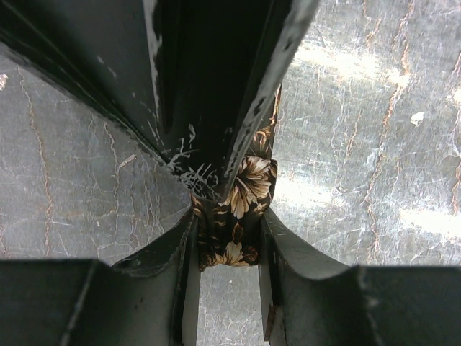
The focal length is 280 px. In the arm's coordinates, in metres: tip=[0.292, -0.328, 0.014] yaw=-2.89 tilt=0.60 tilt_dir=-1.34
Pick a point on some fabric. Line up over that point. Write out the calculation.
Fabric: at (229, 241)
Going straight down, the gripper lands at: (231, 209)
Offset right in the picture ≈ 0.000 m
Offset up in the picture ≈ -0.002 m
Picture right, in the arm's axes = (cos(yaw), sin(yaw)) = (cos(-2.89), sin(-2.89)) = (-0.969, -0.249)
Picture up, in the arm's axes = (-sin(yaw), cos(yaw)) = (0.249, -0.969)
Move = offset right × picture right + offset up × picture up = 0.000 × (-0.969, -0.249) + (-0.002) × (0.249, -0.969) = (0.000, 0.002) m
New position = tip + move = (0.292, -0.328) + (0.000, 0.002) = (0.292, -0.326) m
Distance to move = √(0.000² + 0.002²) = 0.002 m
Already lined up (within 0.02 m)? 0.002 < 0.02, so yes
